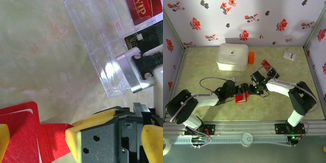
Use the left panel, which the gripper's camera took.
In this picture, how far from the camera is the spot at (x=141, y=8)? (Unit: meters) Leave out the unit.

0.246

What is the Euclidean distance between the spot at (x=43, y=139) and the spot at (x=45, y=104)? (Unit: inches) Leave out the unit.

1.7

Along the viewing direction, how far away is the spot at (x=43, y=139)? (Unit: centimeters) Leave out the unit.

15.5

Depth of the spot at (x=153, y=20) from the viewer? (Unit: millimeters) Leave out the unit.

255

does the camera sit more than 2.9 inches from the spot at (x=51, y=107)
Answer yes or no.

Yes

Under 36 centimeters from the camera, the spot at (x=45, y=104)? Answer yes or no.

Yes

